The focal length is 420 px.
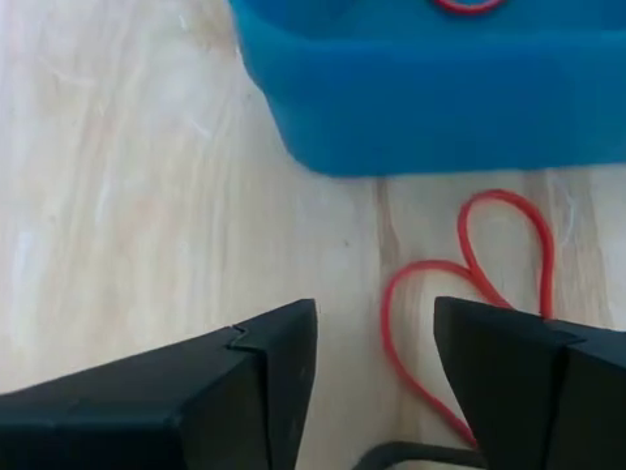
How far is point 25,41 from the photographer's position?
14.7 centimetres

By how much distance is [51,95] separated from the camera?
0.464 feet

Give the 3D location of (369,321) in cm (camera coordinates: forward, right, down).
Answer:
(12.2, 1.7, 2.5)

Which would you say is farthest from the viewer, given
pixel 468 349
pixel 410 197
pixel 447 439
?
pixel 410 197

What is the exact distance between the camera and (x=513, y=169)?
136 millimetres

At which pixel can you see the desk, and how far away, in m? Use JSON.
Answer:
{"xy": [84, 210], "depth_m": 0.130}

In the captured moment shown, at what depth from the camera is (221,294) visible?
12.4 centimetres

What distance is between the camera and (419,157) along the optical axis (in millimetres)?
122

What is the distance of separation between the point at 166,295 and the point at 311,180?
0.181ft

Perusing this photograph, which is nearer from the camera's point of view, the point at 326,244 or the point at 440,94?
the point at 440,94

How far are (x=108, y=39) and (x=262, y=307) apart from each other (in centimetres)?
10.7

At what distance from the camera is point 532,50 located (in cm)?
7.7

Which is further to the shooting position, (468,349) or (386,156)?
(386,156)

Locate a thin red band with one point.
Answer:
(476, 274)

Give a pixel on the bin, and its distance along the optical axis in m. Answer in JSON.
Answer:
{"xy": [474, 90], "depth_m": 0.089}

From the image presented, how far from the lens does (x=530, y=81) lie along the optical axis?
0.09m

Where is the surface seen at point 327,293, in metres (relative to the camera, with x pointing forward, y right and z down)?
(0.124, 0.005, 0.017)

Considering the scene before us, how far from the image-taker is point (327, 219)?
13.1 cm

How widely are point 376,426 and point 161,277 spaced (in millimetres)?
74

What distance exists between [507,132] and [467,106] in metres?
0.02
